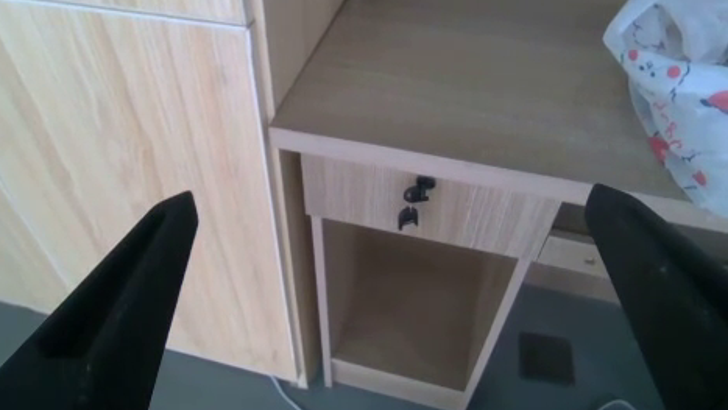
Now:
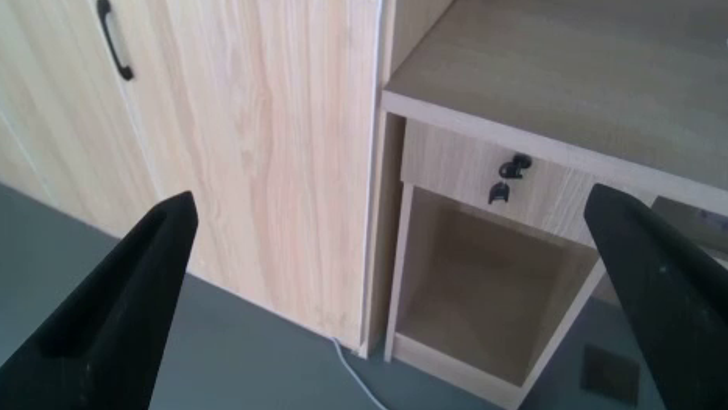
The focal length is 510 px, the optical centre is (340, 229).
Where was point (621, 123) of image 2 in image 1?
[516, 132]
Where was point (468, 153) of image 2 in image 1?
[370, 181]
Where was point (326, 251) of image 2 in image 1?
[243, 293]
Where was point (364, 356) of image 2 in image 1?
[304, 386]
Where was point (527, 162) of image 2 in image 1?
[431, 184]
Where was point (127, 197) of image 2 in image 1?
[14, 263]
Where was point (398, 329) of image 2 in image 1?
[333, 355]
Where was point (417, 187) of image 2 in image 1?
[325, 219]
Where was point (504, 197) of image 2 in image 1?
[413, 220]
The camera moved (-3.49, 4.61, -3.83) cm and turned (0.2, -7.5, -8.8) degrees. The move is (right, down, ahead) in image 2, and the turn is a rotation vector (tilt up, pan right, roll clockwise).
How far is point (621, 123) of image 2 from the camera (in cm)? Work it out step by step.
Match in image 1: (516, 132)
Lens distortion: small
Without the rotation = (516, 132) rotated by (-0.2, 7.5, 8.8) degrees = (608, 163)
Parallax in y = 163 - 123 = 40 px
Pixels from centre = 163 - 229 = -66 px
Depth = (focal length × move down - pixels from centre × move ahead) / parallax = (510 × 4.61 - (-66) × (-3.83)) / 40 = (2351.1 - 252.78) / 40 = 2098.32 / 40 = 52.5 cm
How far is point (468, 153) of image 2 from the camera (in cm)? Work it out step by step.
Match in image 1: (370, 181)
Lens distortion: small
Without the rotation = (370, 181) rotated by (-0.2, 7.5, 8.8) degrees = (445, 192)
Parallax in y = 192 - 153 = 39 px
Pixels from centre = 192 - 229 = -37 px
Depth = (focal length × move down - pixels from centre × move ahead) / parallax = (510 × 4.61 - (-37) × (-3.83)) / 39 = (2351.1 - 141.71) / 39 = 2209.39 / 39 = 56.7 cm
